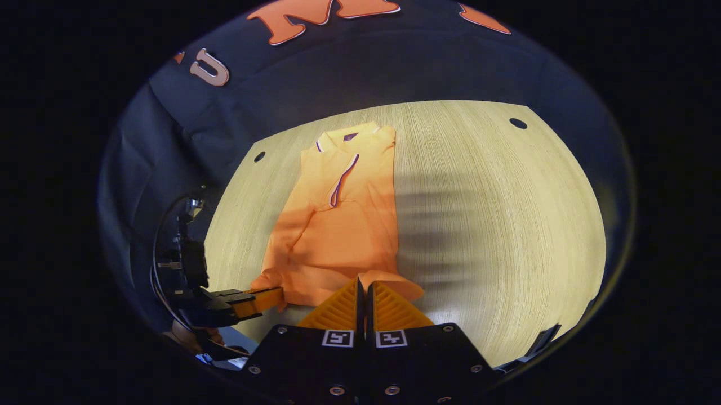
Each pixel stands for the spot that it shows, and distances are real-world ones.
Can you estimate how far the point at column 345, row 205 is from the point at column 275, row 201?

183 mm

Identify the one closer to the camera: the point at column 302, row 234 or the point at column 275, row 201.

the point at column 302, row 234

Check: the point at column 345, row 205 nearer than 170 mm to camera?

no

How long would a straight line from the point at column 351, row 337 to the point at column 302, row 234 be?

247 mm

